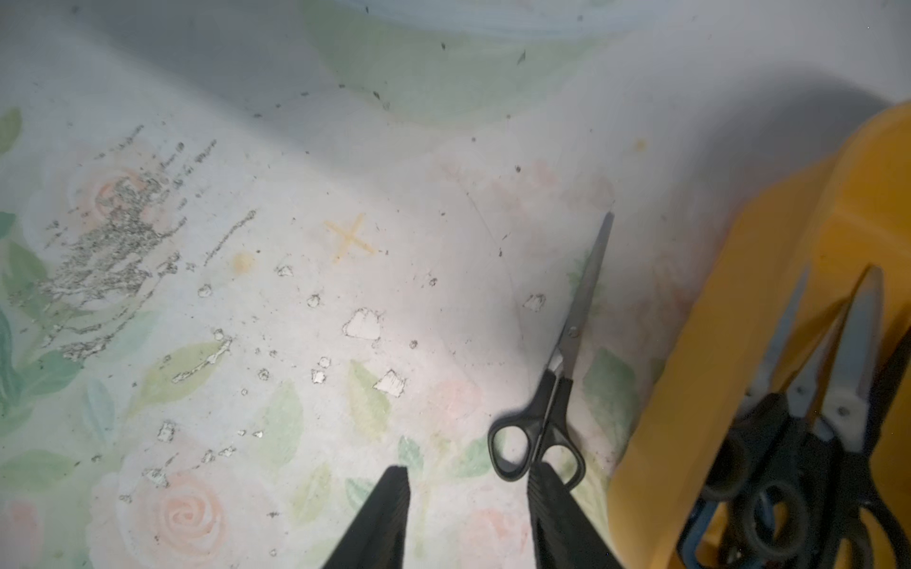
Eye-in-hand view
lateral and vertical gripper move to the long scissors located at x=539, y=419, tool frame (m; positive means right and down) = 0.044, 0.052
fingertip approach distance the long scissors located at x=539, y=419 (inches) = 2.7
